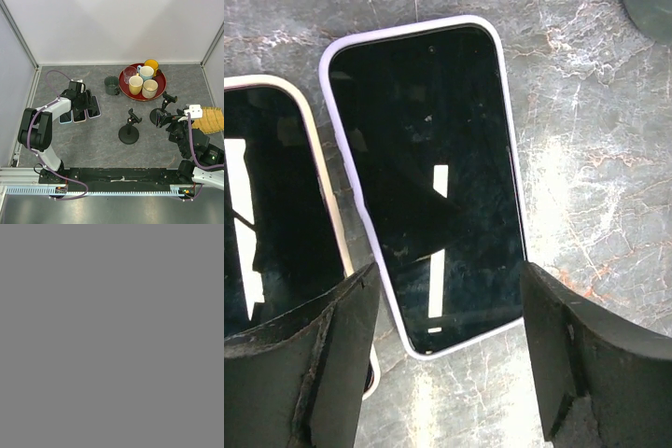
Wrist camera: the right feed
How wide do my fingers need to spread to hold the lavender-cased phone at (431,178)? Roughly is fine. 75 millimeters
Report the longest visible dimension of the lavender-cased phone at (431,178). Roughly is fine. 151 millimeters
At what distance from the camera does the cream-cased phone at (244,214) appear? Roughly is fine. 138 millimeters
